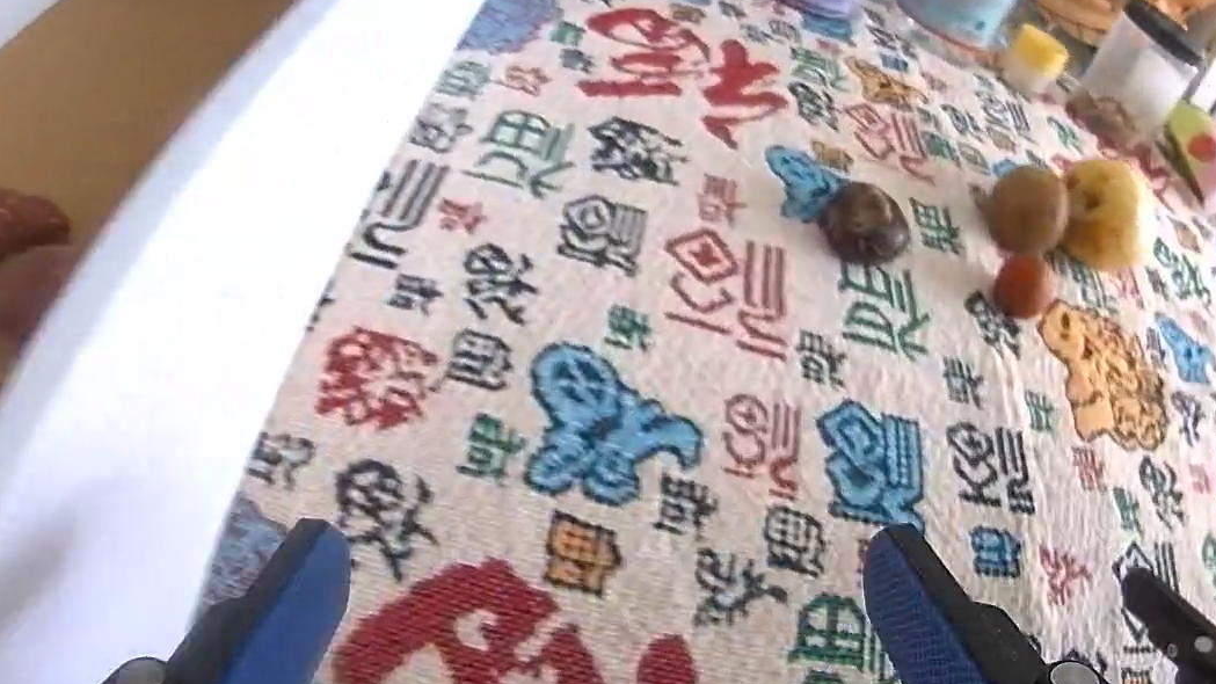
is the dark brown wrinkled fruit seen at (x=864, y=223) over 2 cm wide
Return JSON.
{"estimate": true}
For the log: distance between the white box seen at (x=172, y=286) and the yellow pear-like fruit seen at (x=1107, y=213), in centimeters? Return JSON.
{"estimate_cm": 41}
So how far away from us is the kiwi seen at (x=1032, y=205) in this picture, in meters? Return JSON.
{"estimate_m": 0.32}
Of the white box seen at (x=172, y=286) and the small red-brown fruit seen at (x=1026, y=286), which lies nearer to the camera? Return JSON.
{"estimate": "white box"}
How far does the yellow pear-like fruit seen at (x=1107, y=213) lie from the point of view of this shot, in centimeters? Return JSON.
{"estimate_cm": 31}
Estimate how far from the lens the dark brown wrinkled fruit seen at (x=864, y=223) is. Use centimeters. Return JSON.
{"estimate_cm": 30}
